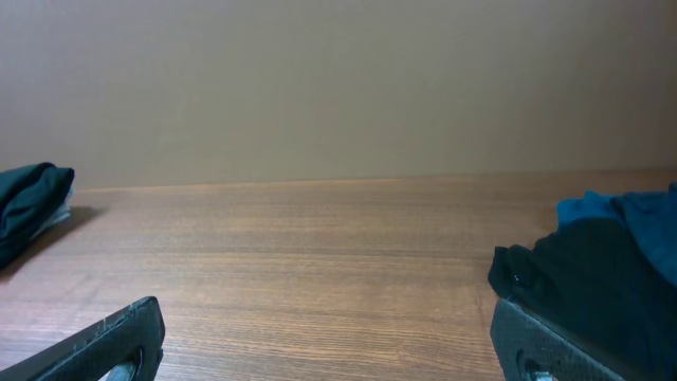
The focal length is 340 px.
<question>Tell me which way, left or right, the TCP should go for the black garment located at column 586, row 280.</question>
<answer>Right</answer>
<question>Is the black garment located at column 586, row 280 still farther away than 96mm along the line the tool tip is pointing?</question>
<answer>Yep</answer>
